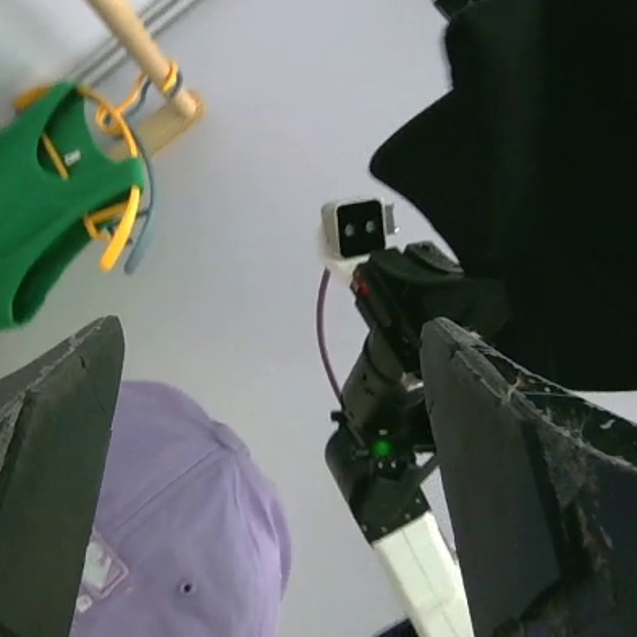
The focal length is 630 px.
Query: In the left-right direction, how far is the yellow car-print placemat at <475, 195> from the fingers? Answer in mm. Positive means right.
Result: Not in frame
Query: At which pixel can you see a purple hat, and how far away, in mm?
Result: <164, 508>, 265 millimeters
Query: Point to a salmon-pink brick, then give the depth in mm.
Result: Not found
